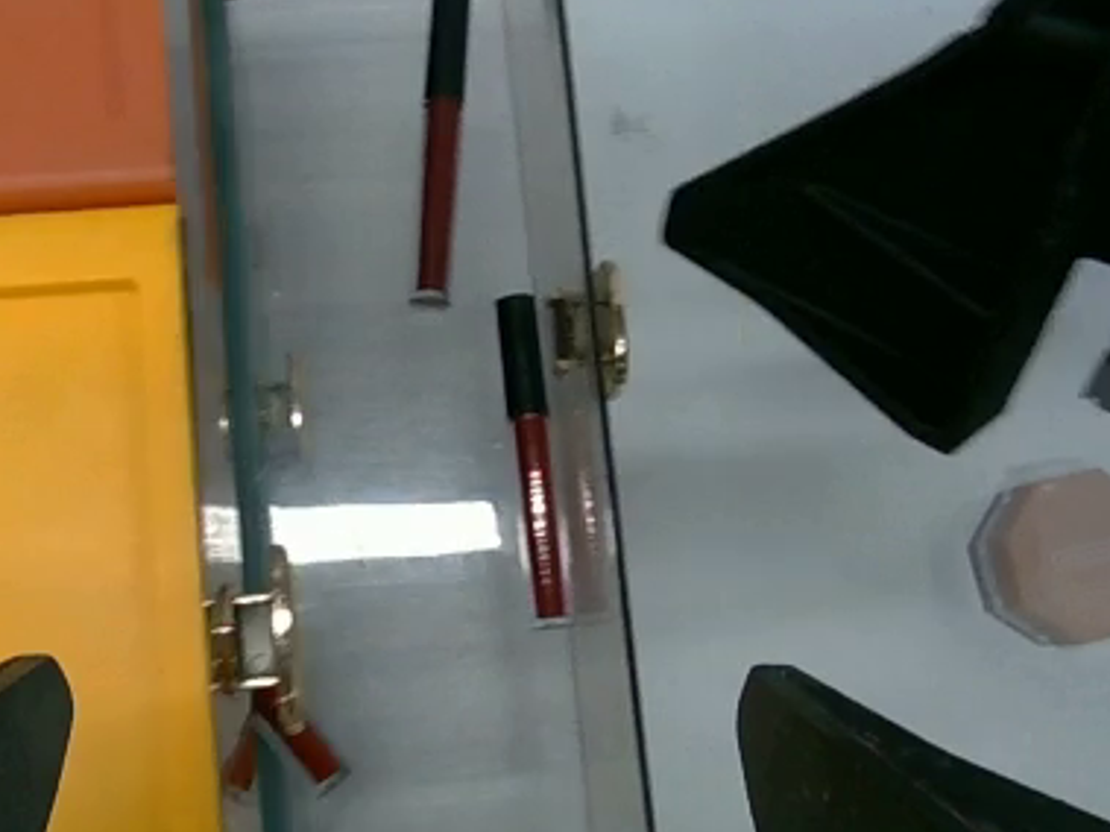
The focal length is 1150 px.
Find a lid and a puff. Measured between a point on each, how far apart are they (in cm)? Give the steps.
Lid: pixel (399, 812), depth: about 43.0 cm
Puff: pixel (1073, 558), depth: about 42.7 cm
Offset across the image: about 27.0 cm
Depth offset = 43.0 - 42.7 = 0.3 cm
Distance = sqrt(offset across the image^2 + depth offset^2) = sqrt(27.0^2 + 0.3^2) = 27.0 cm
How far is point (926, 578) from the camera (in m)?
0.452
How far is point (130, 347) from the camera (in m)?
0.210
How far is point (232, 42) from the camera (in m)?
0.459
